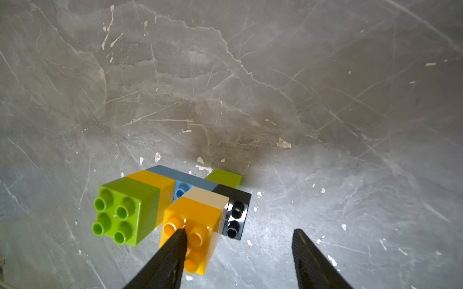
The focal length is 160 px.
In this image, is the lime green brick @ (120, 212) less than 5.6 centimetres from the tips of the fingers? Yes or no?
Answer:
No.
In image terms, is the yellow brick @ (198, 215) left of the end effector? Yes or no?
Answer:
Yes.
